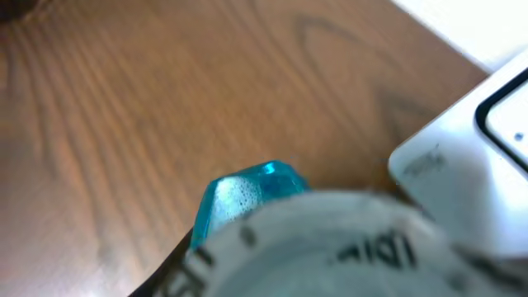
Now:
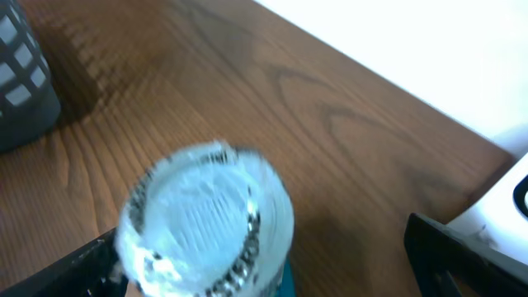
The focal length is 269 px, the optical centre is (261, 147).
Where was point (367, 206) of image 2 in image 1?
[328, 124]
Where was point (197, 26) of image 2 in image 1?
out of view
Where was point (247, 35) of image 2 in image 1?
out of view
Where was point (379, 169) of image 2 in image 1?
[349, 87]
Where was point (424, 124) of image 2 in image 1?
[409, 41]
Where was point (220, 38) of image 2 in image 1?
out of view
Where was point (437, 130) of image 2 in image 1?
[422, 49]
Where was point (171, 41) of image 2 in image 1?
out of view
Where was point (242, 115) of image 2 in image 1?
[206, 21]
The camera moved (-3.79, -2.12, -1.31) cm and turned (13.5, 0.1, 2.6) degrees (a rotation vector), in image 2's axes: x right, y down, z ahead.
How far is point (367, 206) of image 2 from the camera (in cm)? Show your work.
Same point in image 1: (328, 124)
Lens distortion: small
Without the rotation = (328, 124) rotated by (-13.5, -0.1, -2.6) degrees = (328, 185)
Disparity in x = 328 - 367 = -39 px
Pixels from centre = 328 - 261 = 67 px
Depth = (focal length * move right - pixels from centre * move ahead) / disparity = (269 * (-3.79) - 67 * (-1.31)) / (-39) = (-1019.51 - (-87.77)) / (-39) = -931.74 / (-39) = 23.9 cm
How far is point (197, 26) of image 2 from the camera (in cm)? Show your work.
Same point in image 1: out of view, so can't triangulate
Depth by eye: about 39.1 cm
